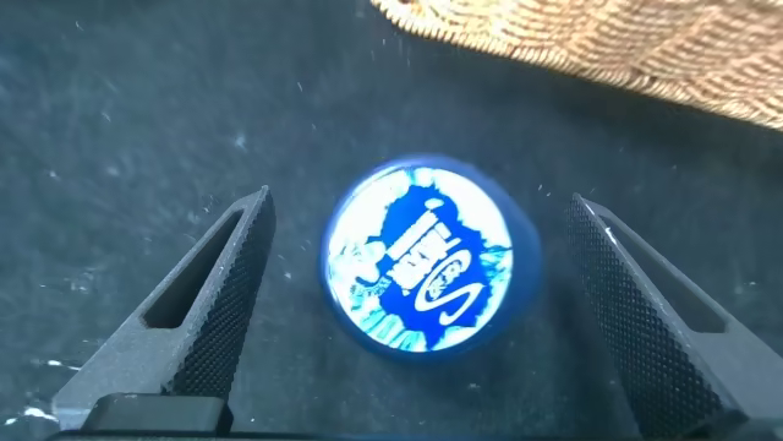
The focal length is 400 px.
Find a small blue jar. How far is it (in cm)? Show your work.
Location: (431, 246)
Opposite edges: (359, 181), (489, 336)
Apparent size = √((489 - 359)² + (336 - 181)²) = 202 px
True size ≈ 4.5 cm
Distance = focal length × true size / apparent size = 400 × 4.5 / 202 = 8.9 cm
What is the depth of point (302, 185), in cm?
16.7
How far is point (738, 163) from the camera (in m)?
0.180
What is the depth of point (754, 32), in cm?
13.4
